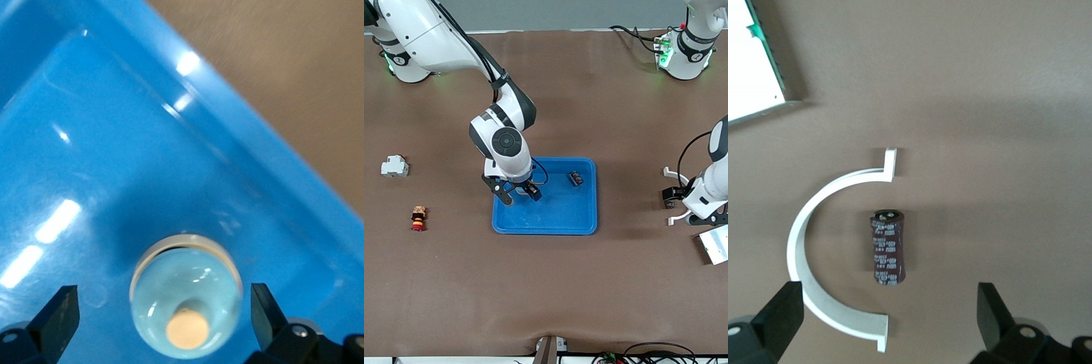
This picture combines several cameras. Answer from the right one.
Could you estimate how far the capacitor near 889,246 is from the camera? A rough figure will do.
roughly 25 cm
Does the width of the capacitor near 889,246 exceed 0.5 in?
yes
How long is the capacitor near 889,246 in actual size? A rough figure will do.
roughly 7 cm
